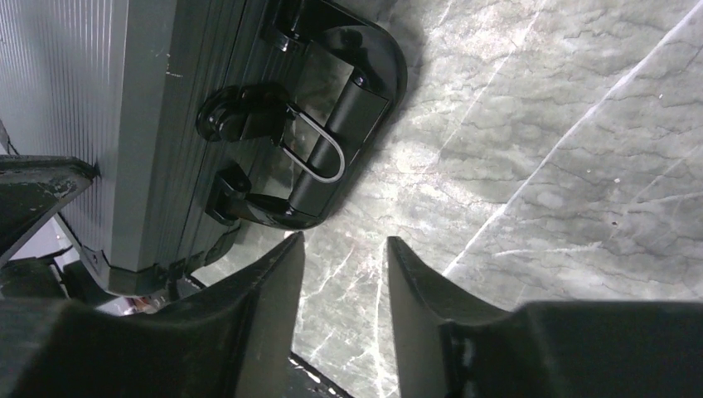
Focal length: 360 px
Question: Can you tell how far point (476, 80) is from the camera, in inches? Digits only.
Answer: 6.2

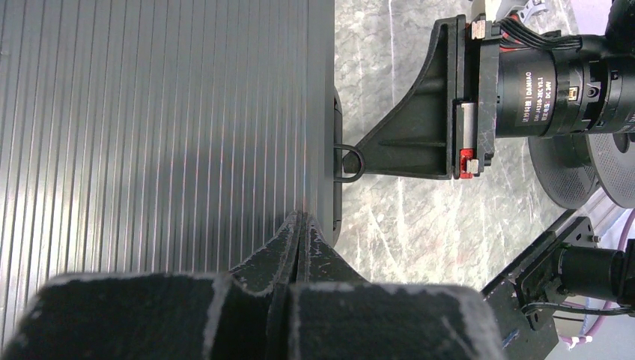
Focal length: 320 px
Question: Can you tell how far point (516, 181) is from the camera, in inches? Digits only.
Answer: 16.1

